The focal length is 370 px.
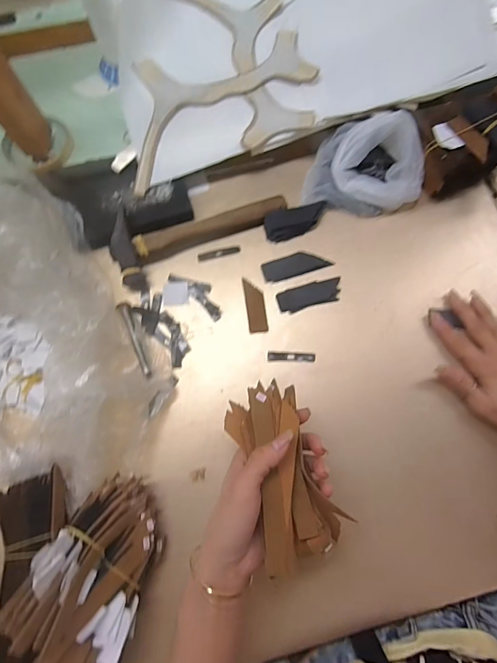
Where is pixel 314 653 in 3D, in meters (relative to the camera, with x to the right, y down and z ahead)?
(0.067, 0.328, 0.389)

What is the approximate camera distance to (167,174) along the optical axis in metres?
0.459

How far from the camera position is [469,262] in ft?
1.432

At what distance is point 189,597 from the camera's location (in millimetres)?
298

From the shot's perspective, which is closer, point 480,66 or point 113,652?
point 113,652

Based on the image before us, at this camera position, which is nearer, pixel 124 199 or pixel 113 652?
pixel 113 652

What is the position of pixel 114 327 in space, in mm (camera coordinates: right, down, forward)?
(-144, -5, 406)

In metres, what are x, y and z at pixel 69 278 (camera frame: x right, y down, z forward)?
(-0.185, -0.056, 0.391)

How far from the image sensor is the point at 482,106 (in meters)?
0.412

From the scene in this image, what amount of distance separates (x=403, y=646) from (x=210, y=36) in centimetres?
71.2

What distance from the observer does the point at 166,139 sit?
46.1 centimetres

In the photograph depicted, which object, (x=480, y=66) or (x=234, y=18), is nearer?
(x=480, y=66)

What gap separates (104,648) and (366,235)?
0.484 m

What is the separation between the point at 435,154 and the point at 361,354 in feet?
0.834

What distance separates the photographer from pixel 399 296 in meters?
0.433

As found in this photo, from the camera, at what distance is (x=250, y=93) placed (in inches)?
18.14

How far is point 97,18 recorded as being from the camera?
42.9cm

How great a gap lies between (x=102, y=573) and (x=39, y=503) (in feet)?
0.303

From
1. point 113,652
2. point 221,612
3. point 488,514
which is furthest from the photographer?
point 488,514

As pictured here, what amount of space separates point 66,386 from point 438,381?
38.1cm

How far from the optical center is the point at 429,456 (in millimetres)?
389

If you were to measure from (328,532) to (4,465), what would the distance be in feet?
1.013

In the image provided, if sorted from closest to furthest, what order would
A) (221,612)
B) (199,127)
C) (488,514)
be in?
(221,612) < (488,514) < (199,127)
